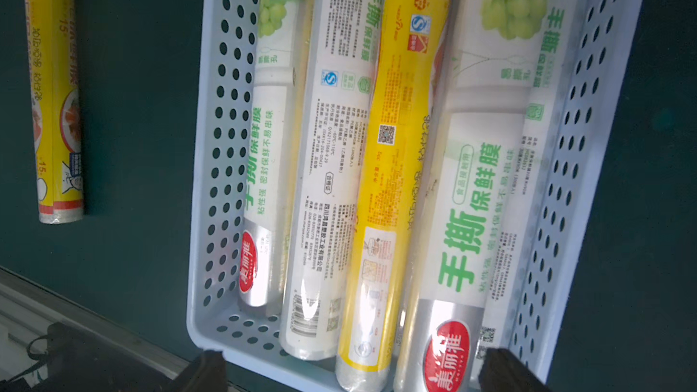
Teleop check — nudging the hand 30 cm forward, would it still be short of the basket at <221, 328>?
No

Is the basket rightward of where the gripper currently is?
No

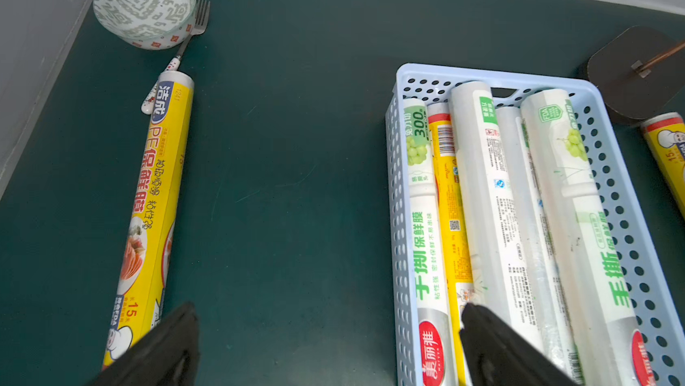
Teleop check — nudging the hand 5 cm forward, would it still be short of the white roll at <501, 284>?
Yes

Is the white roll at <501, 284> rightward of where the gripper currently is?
Yes

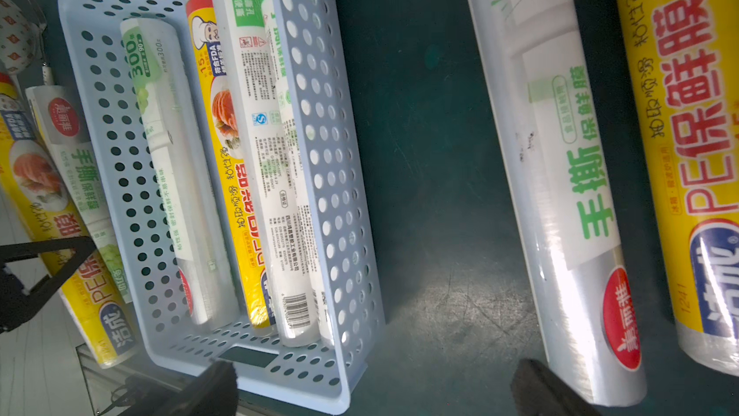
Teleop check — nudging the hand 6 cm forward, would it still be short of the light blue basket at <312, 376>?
Yes

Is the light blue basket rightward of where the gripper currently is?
No

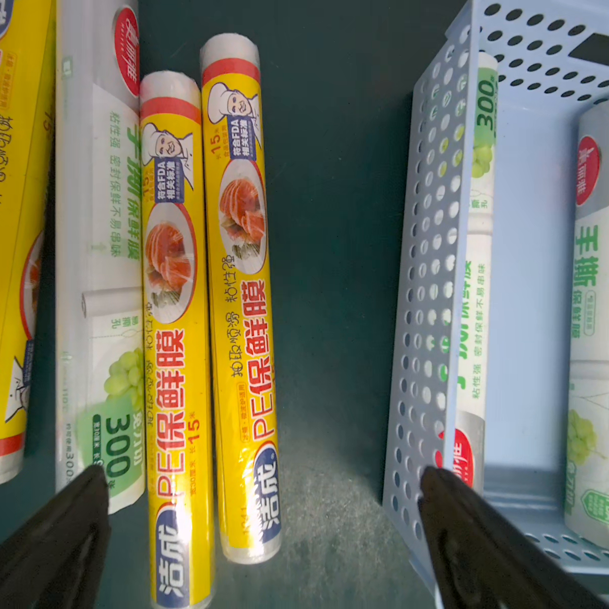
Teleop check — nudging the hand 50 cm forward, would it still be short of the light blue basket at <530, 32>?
No

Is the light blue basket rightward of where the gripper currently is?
Yes

